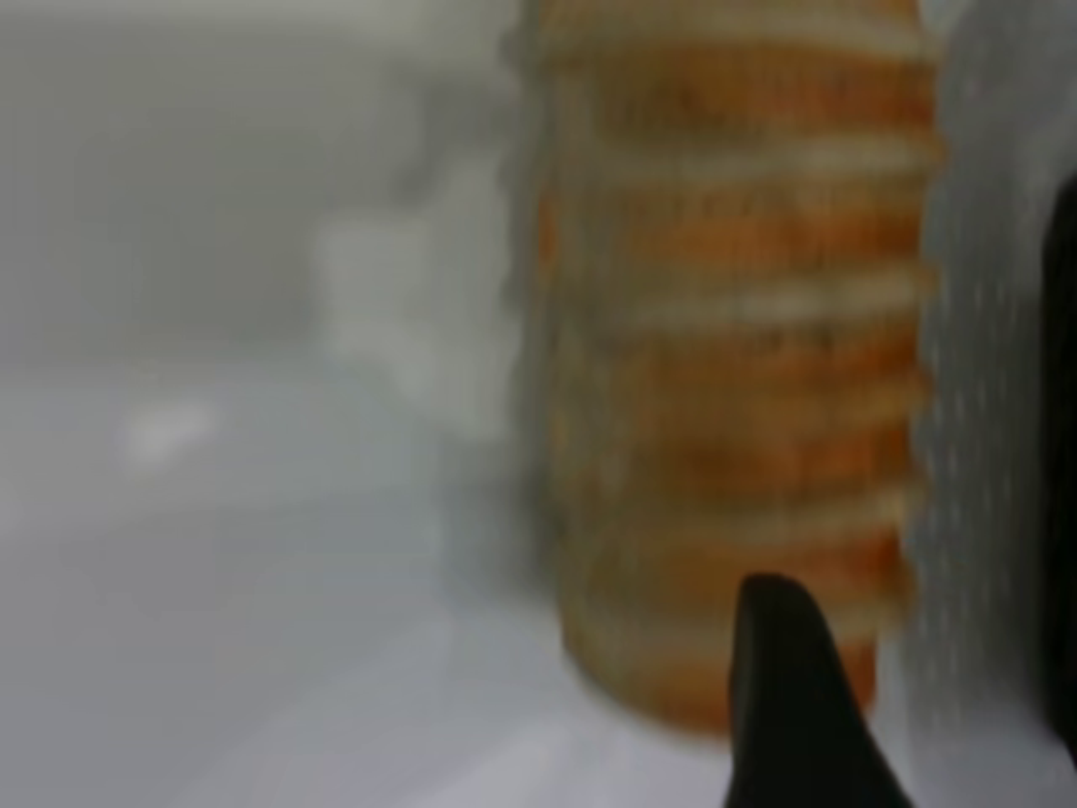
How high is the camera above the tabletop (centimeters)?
approx. 16.9 centimeters
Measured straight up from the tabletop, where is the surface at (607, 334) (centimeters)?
approx. 2.6 centimeters
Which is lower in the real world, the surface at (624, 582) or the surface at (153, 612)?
the surface at (153, 612)
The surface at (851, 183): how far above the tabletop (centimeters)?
approx. 4.2 centimeters
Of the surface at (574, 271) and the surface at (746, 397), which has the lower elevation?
the surface at (574, 271)
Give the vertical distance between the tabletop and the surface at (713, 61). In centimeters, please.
approx. 3.8 centimeters
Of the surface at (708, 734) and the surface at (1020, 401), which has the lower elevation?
the surface at (1020, 401)
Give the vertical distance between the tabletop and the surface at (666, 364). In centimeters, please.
approx. 3.5 centimeters
